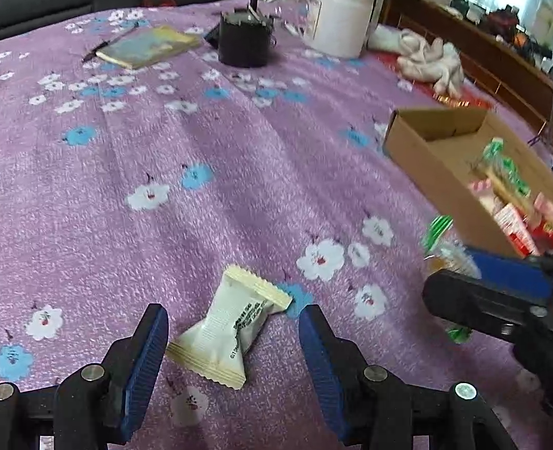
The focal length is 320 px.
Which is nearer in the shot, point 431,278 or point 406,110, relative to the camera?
point 431,278

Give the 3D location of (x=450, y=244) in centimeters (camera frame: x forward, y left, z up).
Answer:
(12.2, -7.5, -0.8)

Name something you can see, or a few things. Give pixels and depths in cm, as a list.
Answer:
- cardboard box (433, 159): 21.1 cm
- cream snack packet (232, 329): 13.3 cm

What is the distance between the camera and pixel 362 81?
13.53 inches

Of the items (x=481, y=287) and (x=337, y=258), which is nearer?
(x=481, y=287)

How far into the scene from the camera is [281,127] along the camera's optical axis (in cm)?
24.0

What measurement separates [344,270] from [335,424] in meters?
0.107

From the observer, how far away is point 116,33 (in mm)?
341

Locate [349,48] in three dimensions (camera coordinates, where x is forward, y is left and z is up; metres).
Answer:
(0.381, -0.106, 0.238)

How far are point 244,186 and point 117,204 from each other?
0.078m

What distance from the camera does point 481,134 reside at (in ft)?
1.107

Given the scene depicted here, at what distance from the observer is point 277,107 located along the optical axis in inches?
10.22

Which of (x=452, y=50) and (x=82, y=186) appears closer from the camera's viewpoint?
(x=82, y=186)

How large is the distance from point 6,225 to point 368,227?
0.228 metres

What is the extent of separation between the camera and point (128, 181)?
0.604ft

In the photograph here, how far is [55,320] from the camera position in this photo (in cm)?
12.1

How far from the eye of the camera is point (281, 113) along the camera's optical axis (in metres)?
0.254

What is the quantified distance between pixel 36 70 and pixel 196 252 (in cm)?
33.6
